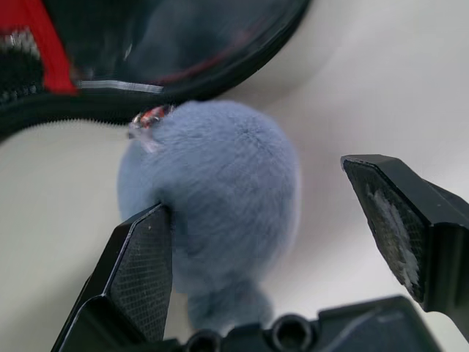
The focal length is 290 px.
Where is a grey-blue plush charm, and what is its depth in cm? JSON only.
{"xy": [222, 168], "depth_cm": 9.5}
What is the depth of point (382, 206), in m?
0.077
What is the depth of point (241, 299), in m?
0.103
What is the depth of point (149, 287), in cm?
7.7
